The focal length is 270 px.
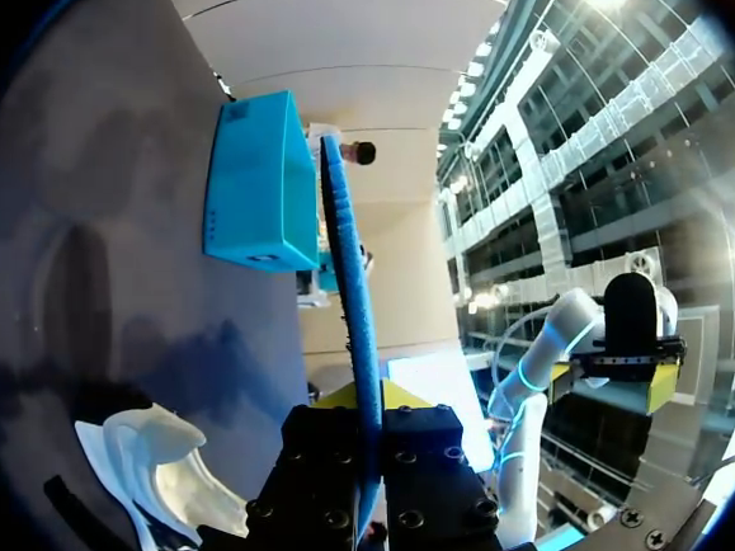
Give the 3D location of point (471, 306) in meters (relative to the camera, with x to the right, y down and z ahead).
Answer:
(2.805, 0.840, 6.846)

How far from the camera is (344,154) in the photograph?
200.5 cm

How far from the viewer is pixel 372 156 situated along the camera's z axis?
1.94 metres

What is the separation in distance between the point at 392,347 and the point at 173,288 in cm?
222.1

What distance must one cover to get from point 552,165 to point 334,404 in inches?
198.88

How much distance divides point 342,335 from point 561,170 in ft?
13.92

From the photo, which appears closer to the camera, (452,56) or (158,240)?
(158,240)

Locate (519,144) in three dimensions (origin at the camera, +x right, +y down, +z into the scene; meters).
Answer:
(2.931, -2.559, 4.144)

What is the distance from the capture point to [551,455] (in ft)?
13.28

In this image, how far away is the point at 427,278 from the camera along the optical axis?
2569 millimetres

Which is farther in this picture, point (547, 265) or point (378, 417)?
point (547, 265)

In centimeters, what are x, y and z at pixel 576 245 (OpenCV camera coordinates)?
(376.0, -54.6, 374.0)

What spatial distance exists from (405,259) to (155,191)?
244.1 cm

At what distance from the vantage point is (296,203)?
0.75 meters

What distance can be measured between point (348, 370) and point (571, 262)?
432.9cm

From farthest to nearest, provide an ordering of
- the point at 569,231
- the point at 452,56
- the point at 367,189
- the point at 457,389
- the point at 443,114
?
the point at 569,231
the point at 367,189
the point at 443,114
the point at 457,389
the point at 452,56

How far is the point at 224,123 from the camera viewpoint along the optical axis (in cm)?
38.8

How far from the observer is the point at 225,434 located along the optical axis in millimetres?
344

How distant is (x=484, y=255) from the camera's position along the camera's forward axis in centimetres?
661.1

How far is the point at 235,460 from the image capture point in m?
0.35

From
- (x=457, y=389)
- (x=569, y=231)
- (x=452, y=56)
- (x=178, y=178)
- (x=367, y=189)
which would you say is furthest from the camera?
(x=569, y=231)

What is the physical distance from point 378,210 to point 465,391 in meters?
1.91

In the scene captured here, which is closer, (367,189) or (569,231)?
(367,189)
